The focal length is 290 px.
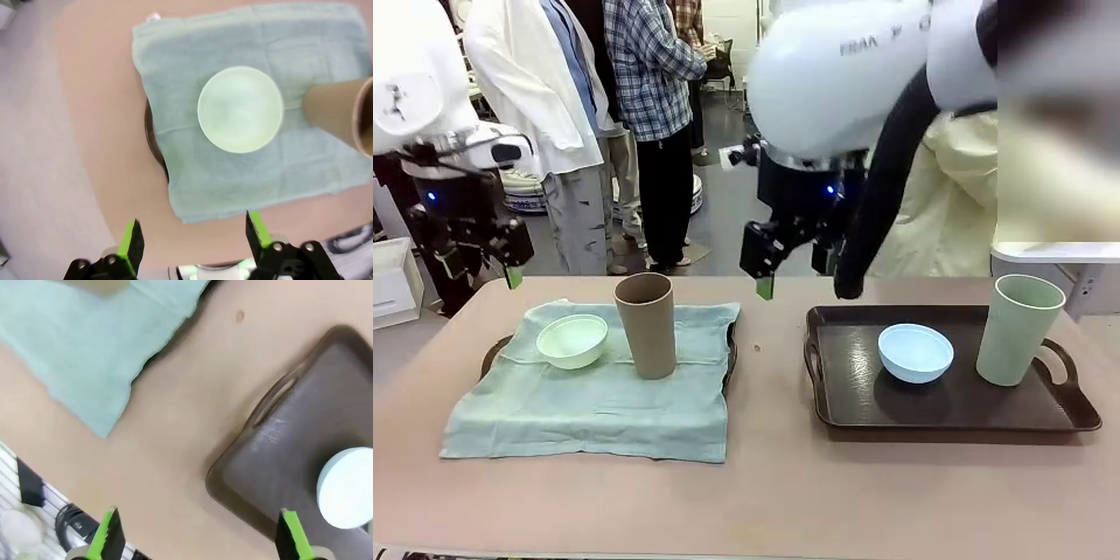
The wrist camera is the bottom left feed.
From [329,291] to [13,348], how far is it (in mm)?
434

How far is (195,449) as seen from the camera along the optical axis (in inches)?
14.62

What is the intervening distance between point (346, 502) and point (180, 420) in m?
0.246

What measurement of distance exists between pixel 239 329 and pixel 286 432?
0.476 feet

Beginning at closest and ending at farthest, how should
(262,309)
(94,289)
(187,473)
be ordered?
(94,289), (262,309), (187,473)

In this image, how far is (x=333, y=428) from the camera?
1.149 ft

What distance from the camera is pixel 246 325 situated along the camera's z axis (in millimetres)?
336

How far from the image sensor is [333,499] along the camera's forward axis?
321 millimetres

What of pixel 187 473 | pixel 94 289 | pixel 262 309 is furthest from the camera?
pixel 187 473

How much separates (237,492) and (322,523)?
0.151m

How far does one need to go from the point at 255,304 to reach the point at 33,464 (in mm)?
385

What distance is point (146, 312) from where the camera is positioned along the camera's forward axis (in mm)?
327

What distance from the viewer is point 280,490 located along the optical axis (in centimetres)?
37.3

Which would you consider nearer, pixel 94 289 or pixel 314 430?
pixel 94 289

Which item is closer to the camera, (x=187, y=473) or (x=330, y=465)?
(x=330, y=465)

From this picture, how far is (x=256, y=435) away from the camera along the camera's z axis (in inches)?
14.10

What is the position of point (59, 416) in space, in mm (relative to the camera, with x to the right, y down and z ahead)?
(-177, -7, 373)

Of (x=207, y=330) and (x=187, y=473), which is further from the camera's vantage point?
(x=187, y=473)

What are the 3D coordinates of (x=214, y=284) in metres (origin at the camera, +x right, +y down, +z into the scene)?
(0.034, -0.168, 0.328)

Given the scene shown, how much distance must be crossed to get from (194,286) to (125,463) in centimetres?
24.5

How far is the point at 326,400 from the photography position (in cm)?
34.5

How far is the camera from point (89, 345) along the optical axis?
0.337 metres

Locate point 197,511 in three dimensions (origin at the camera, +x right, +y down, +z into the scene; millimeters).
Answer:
(15, 128, 389)
